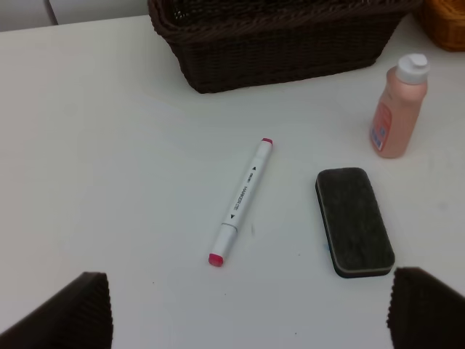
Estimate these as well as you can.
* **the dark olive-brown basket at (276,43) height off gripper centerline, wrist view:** up: 0.02m
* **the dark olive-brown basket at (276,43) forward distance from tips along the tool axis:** 0.42m
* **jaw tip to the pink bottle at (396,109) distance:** 0.36m
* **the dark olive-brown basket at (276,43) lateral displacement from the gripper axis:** right: 0.04m
